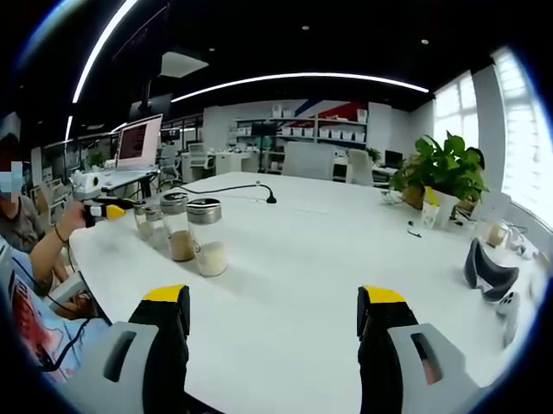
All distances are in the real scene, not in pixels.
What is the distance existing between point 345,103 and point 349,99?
0.578 ft

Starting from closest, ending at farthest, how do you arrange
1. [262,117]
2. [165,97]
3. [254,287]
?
[254,287], [165,97], [262,117]

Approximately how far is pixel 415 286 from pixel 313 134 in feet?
16.826

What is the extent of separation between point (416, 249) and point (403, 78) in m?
3.901

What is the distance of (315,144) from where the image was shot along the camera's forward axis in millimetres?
1497

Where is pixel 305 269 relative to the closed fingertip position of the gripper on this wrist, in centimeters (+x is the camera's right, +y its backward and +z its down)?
(4.4, -18.7, 6.0)

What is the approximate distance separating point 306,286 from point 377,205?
585 mm

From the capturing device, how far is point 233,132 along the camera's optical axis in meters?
5.305

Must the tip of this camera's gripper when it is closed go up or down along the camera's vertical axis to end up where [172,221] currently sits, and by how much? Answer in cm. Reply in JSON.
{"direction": "up", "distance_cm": 2.9}

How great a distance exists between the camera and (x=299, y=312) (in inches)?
8.62

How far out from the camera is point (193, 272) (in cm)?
28.3

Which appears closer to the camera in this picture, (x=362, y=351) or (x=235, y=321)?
(x=362, y=351)

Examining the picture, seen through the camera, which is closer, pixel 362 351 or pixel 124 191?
pixel 362 351

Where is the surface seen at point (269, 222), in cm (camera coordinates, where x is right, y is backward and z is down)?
(-1.6, -50.1, 4.6)

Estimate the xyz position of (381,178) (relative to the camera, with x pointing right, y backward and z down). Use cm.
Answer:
(170.7, -254.5, -45.3)

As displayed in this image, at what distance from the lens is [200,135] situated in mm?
5234

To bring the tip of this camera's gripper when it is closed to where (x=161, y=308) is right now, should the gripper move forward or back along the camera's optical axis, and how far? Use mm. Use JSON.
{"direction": "back", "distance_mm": 66}

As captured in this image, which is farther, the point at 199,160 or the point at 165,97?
the point at 199,160

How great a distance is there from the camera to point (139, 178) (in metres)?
0.547

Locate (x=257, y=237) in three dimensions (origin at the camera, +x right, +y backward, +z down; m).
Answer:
(-0.040, -0.422, 0.073)

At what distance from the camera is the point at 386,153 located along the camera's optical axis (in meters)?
2.705

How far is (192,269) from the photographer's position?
0.290 meters

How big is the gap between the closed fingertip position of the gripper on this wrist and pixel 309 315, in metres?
0.133

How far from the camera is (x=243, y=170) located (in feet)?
13.253

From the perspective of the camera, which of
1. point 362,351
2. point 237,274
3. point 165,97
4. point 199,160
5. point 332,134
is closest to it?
point 362,351

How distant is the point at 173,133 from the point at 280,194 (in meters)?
5.259

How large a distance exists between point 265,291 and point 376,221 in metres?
0.450
